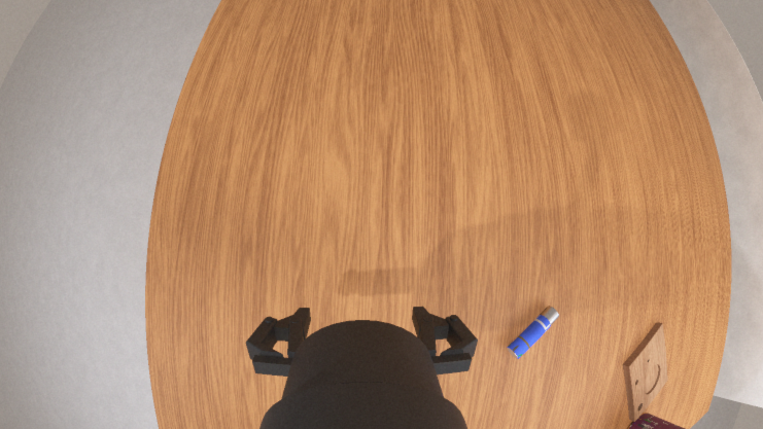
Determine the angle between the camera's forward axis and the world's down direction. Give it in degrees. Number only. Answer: 11
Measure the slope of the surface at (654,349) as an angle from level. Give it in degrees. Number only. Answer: 0
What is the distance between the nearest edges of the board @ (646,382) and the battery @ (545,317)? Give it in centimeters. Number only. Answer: 13.9
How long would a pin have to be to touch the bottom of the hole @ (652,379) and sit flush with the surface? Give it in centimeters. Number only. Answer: 0.4
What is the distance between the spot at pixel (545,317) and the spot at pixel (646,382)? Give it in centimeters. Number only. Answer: 22.0
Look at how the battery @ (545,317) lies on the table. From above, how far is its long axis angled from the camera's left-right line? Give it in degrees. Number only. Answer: 37
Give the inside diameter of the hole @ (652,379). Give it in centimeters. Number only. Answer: 3.9
